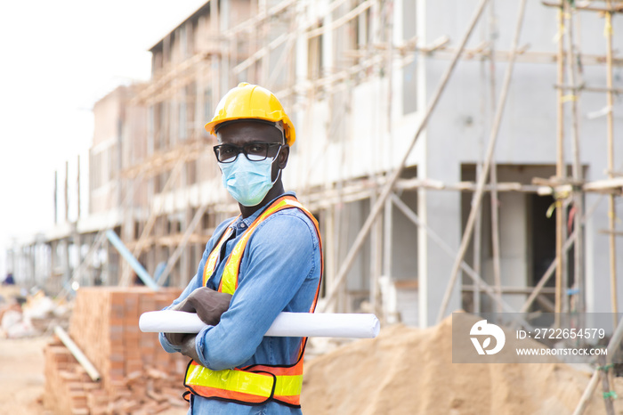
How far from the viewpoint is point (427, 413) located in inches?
221

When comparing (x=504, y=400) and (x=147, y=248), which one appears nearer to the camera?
(x=504, y=400)

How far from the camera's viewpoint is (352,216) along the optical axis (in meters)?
14.7

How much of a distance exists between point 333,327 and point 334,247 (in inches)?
460

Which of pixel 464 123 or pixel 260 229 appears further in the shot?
pixel 464 123

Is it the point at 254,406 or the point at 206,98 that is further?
the point at 206,98

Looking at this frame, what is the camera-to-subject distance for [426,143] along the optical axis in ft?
37.1

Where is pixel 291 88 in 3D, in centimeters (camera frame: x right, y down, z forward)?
(-38, -225, 1448)

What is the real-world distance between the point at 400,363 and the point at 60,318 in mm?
15615

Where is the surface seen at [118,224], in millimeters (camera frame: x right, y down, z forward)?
(-6659, 600, 26438)

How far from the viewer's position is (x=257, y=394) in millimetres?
2242

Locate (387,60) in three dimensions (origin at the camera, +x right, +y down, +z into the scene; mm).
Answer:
(1120, -2167, 11258)

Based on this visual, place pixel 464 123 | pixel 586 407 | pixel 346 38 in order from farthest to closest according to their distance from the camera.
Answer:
1. pixel 346 38
2. pixel 464 123
3. pixel 586 407

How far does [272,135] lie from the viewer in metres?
2.44

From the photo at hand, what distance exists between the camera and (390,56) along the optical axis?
1087cm

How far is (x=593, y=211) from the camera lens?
11023mm

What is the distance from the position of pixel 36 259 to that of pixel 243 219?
178ft

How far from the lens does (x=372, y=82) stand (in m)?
12.9

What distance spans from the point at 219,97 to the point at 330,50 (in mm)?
4733

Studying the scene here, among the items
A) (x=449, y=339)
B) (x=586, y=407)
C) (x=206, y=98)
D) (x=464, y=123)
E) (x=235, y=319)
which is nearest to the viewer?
(x=235, y=319)

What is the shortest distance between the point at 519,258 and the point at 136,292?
7446 mm

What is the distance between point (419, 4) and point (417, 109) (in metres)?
1.59

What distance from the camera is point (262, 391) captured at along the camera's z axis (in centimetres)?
225
